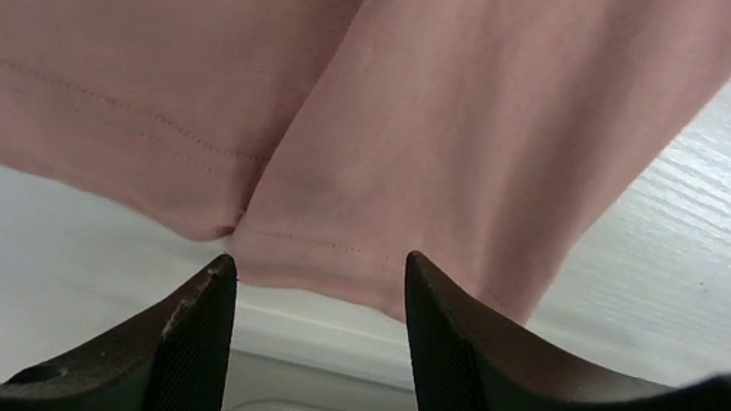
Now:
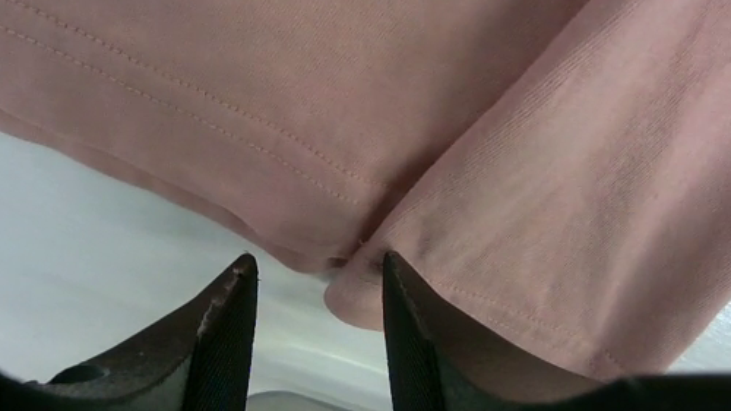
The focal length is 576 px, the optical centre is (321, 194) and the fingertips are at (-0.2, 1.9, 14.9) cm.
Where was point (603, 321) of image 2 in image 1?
[479, 264]
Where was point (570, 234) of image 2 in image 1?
[429, 188]
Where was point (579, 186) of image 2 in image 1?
[426, 144]
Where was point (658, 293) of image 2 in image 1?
[519, 233]
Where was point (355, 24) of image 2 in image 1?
[199, 20]
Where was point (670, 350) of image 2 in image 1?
[538, 284]
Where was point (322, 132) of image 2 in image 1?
[189, 116]
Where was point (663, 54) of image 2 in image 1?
[472, 20]
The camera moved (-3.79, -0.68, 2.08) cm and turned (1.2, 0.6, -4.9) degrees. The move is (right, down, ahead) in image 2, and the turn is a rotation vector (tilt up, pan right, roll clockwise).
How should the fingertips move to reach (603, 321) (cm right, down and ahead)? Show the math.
In image 1: (479, 264)
Lens distortion: small
With the camera's turn undone = (479, 264) rotated by (-1.2, -0.6, 4.9) degrees = (466, 289)
Parallax in x = 466 − 603 = -137 px
Pixels from centre = 466 − 321 = 145 px
Depth = (focal length × move right − pixels from centre × move ahead) / parallax = (576 × (-3.79) − 145 × 2.08) / (-137) = (-2183.04 − 301.6) / (-137) = -2484.64 / (-137) = 18.1 cm
Right of the camera = (x − centre x) × depth / focal length = (603 − 321) × 18.1 / 576 = 8.9 cm
Down from the camera = (y − centre y) × depth / focal length = (321 − 194) × 18.1 / 576 = 4.0 cm
From the fingertips = (right, down, depth) − fingertips = (8.9, 4.0, 18.1) − (-0.2, 1.9, 14.9) = (9.1, 2.1, 3.2) cm
Would the fingertips close on that exact spot? no
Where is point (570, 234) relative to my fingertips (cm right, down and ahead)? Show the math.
In image 1: (429, 188)
Lens distortion: small
With the camera's turn undone = (429, 188) rotated by (-1.2, -0.6, 4.9) degrees = (422, 209)
Parallax in x = 422 − 570 = -148 px
Pixels from centre = 422 − 321 = 101 px
Depth = (focal length × move right − pixels from centre × move ahead) / parallax = (576 × (-3.79) − 101 × 2.08) / (-148) = (-2183.04 − 210.08) / (-148) = -2393.12 / (-148) = 16.2 cm
Right of the camera = (x − centre x) × depth / focal length = (570 − 321) × 16.2 / 576 = 7.0 cm
Down from the camera = (y − centre y) × depth / focal length = (234 − 194) × 16.2 / 576 = 1.1 cm
From the fingertips = (right, down, depth) − fingertips = (7.0, 1.1, 16.2) − (-0.2, 1.9, 14.9) = (7.2, -0.8, 1.3) cm
Would the fingertips close on that exact spot? no
